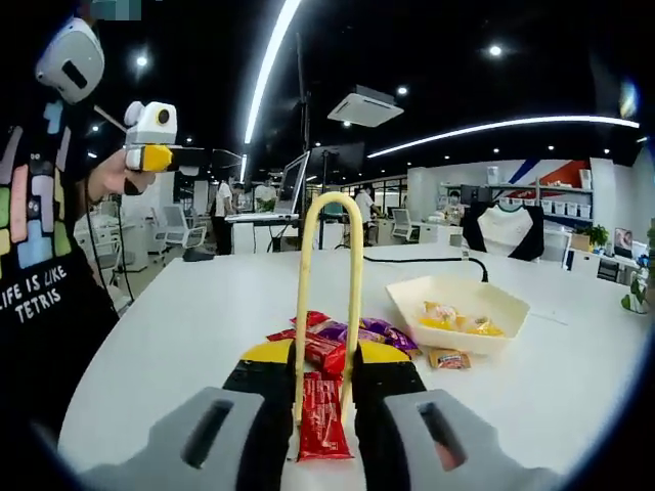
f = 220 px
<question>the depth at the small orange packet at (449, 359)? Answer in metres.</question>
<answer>0.158 m</answer>
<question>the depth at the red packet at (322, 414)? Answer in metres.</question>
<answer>0.101 m</answer>
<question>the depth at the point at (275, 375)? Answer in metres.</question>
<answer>0.070 m</answer>
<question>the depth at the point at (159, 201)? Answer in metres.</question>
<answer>3.477 m</answer>
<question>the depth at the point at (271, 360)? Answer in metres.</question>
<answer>0.081 m</answer>
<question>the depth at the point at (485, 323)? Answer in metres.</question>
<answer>0.165 m</answer>
